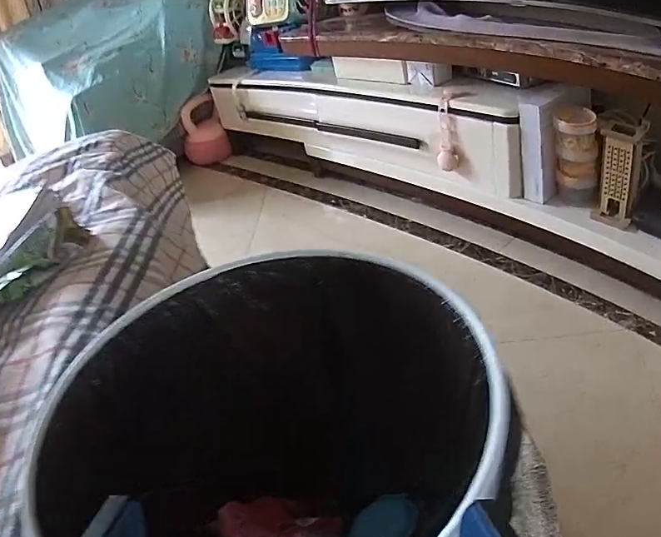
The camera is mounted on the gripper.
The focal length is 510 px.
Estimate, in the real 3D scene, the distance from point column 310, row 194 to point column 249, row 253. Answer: ~11.6 inches.
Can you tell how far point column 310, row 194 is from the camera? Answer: ~58.1 inches.
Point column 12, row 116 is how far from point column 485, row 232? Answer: ~80.8 inches.
